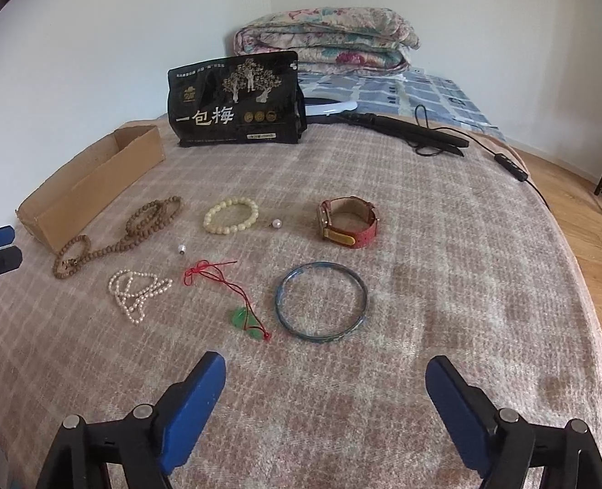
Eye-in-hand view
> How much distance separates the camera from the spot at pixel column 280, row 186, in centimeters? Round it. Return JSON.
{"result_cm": 32}
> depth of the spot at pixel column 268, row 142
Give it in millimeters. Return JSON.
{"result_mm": 431}
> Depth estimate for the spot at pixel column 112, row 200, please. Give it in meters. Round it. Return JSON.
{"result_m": 0.35}
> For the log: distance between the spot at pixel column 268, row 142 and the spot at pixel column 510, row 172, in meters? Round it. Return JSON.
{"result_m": 0.40}
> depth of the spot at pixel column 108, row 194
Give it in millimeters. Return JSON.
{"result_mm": 343}
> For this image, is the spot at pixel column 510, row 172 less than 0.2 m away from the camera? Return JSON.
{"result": false}
